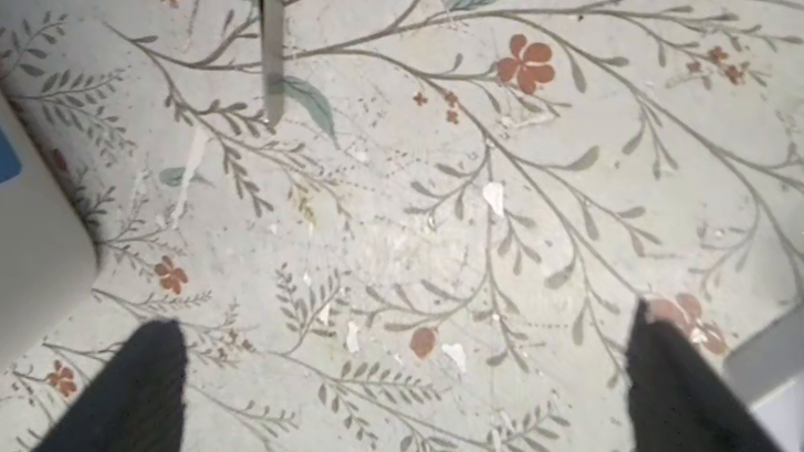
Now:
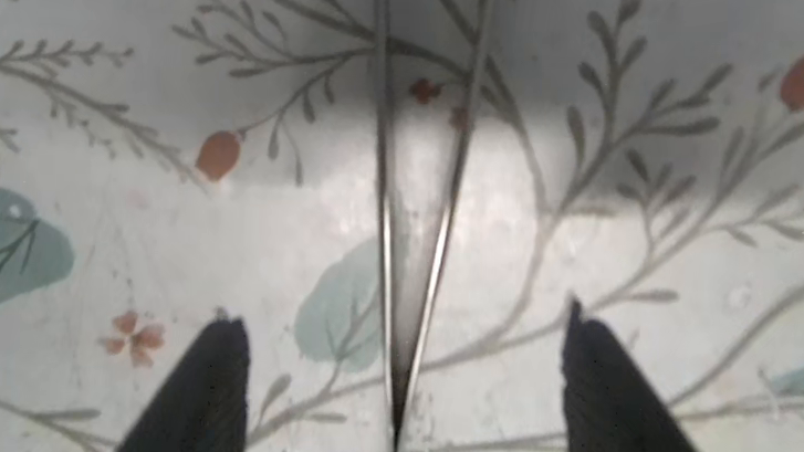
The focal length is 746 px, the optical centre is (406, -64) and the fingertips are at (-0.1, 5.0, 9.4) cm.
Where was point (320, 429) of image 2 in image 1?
[247, 43]
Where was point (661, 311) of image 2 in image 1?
out of view
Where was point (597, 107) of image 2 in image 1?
out of view
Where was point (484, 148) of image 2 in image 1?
out of view
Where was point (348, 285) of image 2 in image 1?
out of view
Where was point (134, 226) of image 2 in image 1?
out of view
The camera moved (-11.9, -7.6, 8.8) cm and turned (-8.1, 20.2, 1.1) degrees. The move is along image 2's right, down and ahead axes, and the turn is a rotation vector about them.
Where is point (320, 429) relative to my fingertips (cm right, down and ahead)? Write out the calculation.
In image 1: (247, 43)
Lens distortion: small
Corrected for the turn = (247, 43) rotated by (8.1, -20.2, -1.1) degrees = (-59, -50)
Parallax in y = -50 - 429 = -479 px
Pixels from centre = -50 - (-64) = 14 px
Depth = (focal length * move down - pixels from centre * move ahead) / parallax = (746 * (-7.6) - 14 * 8.8) / (-479) = (-5669.6 - 123.2) / (-479) = -5792.8 / (-479) = 12.1 cm
Right of the camera ≈ -1.4 cm
Down from the camera ≈ 7.5 cm
From the fingertips = (right, down, depth) - fingertips = (-1.4, 7.5, 12.1) - (-0.1, 5.0, 9.4) = (-1.3, 2.5, 2.7) cm
Between the fingers? no
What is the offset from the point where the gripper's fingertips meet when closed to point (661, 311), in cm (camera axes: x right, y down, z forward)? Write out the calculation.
In image 1: out of view, so can't triangulate
Estimated depth ≈ 11.3 cm
Right of the camera ≈ 3.9 cm
Down from the camera ≈ 5.3 cm
From the fingertips = (right, down, depth) - fingertips = (3.9, 5.3, 11.3) - (-0.1, 5.0, 9.4) = (4.0, 0.3, 1.9) cm
Between the fingers? maybe
